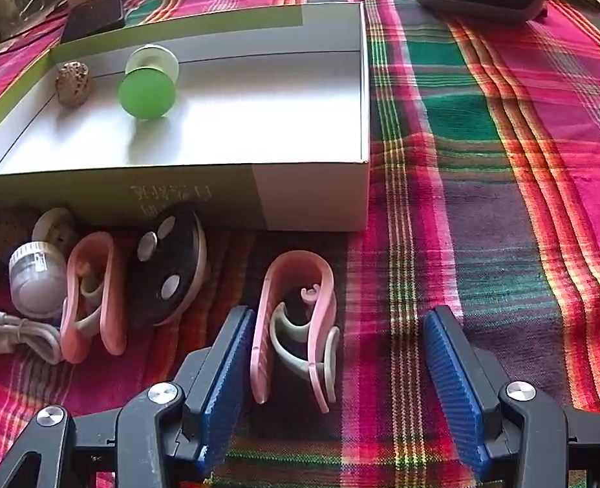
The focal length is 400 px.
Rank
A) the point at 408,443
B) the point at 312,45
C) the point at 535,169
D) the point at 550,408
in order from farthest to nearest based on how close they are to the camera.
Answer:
the point at 312,45, the point at 535,169, the point at 408,443, the point at 550,408

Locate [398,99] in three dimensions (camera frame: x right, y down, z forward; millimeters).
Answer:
(52, -77, 198)

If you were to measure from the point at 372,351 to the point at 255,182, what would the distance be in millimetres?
67

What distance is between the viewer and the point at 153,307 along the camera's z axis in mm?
123

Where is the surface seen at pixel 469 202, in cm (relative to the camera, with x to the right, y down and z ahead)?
(6.9, -1.6, 15.2)

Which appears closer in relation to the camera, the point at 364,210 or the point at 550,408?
the point at 550,408

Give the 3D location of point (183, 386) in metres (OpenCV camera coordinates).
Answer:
(-0.027, 0.033, 0.085)

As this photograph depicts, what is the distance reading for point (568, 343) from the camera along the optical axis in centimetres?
11.0

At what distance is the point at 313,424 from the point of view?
0.111m

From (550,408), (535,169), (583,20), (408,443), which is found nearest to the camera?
(550,408)

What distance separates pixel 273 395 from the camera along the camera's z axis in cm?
11.7

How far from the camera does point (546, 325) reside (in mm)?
115

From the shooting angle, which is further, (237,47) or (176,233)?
(237,47)

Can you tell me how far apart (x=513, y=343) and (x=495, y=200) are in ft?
0.213

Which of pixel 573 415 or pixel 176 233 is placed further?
pixel 176 233

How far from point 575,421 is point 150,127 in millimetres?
226

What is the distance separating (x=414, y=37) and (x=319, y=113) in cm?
11.6

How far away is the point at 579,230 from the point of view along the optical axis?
5.38 inches

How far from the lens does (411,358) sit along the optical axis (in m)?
0.119

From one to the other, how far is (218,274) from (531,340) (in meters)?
0.114

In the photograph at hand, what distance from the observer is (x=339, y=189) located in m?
0.131

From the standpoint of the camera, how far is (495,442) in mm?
65

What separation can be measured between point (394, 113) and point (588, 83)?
15.2 centimetres
